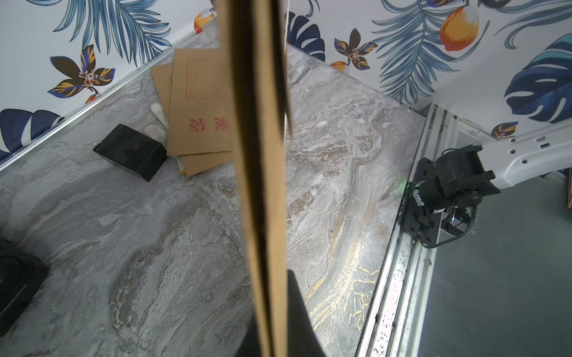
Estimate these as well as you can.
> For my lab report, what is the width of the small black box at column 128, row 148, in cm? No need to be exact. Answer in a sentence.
The estimated width of the small black box at column 128, row 148 is 7 cm.
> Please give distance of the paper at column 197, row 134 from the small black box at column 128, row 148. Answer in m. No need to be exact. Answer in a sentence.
The 3D distance between the paper at column 197, row 134 and the small black box at column 128, row 148 comes to 0.13 m.
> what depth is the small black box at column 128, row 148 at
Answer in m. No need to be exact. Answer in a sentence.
Relative to the camera, the small black box at column 128, row 148 sits at a depth of 0.38 m.
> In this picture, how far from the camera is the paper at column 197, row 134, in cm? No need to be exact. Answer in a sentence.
Along the camera's viewing axis, the paper at column 197, row 134 is 45 cm out.
